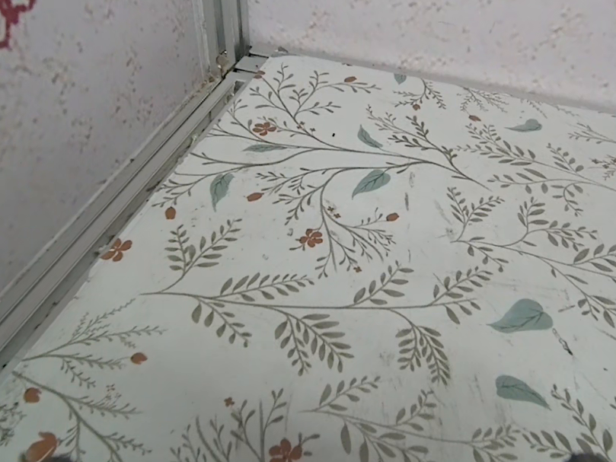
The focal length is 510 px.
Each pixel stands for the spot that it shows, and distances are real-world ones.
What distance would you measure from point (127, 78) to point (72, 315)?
0.203 meters

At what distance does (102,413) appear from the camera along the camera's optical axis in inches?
8.94

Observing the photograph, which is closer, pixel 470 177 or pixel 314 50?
pixel 470 177

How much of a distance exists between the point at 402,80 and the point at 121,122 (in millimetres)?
228

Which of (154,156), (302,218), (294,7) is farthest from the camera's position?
(294,7)

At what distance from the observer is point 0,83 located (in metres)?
0.292

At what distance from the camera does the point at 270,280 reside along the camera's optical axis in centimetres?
27.6

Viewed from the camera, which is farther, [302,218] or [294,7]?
[294,7]

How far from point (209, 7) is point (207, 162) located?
0.194 m

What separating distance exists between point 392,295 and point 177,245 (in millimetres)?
122

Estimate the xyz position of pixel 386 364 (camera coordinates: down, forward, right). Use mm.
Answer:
(57, 241, 36)

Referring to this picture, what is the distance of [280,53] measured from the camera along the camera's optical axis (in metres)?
0.482

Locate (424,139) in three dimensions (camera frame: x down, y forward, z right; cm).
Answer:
(-6.2, 35.9, 8.3)

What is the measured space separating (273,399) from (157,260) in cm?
10.1

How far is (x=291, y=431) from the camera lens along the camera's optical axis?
22.1 centimetres

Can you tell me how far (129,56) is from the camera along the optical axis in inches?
15.42

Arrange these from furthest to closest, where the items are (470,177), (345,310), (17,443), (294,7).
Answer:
(294,7) > (470,177) > (345,310) > (17,443)

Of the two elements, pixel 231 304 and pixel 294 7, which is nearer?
pixel 231 304

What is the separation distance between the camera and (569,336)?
0.818 ft

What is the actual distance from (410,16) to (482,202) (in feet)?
0.651

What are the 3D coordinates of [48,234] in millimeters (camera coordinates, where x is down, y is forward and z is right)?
(1, 355, -176)

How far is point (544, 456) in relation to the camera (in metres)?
0.212

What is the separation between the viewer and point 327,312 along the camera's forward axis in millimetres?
261
